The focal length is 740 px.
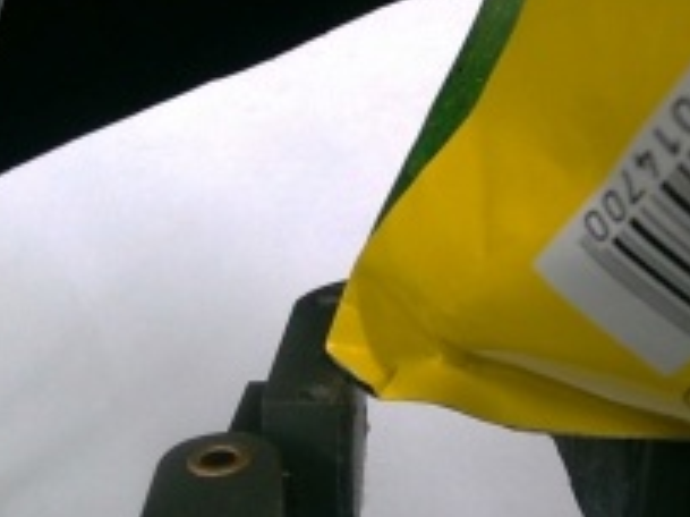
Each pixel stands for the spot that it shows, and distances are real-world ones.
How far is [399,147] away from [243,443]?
284 mm

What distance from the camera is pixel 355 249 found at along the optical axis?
305 mm

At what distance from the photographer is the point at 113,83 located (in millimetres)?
937

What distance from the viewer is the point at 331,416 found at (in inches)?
2.98

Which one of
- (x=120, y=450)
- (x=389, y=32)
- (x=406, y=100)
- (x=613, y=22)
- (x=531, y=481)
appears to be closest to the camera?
(x=613, y=22)

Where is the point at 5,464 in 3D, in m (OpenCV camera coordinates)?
(-0.118, 0.072, 0.263)

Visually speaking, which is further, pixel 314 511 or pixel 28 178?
pixel 28 178

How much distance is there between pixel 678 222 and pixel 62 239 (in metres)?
0.33

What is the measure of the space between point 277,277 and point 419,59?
0.535 ft

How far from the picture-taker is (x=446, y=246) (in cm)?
6.4

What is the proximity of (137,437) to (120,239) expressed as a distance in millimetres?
107

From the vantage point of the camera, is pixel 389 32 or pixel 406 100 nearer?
pixel 406 100

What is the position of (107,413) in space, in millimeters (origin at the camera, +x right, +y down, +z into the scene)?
(-85, 56, 270)

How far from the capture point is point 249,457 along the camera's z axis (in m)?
0.07

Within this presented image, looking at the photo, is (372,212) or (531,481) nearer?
(531,481)

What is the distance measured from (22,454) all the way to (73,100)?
74.9cm

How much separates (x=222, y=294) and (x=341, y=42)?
18.6 centimetres

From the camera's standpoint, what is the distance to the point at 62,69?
91.1 cm

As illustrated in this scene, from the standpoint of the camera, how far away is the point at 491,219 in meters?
0.06

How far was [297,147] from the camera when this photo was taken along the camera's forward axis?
359mm

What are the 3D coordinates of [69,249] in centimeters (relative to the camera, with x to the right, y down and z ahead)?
(-12.1, -0.3, 33.8)

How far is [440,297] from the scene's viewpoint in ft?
0.21

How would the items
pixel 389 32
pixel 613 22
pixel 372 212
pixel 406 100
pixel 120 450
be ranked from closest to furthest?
pixel 613 22, pixel 120 450, pixel 372 212, pixel 406 100, pixel 389 32
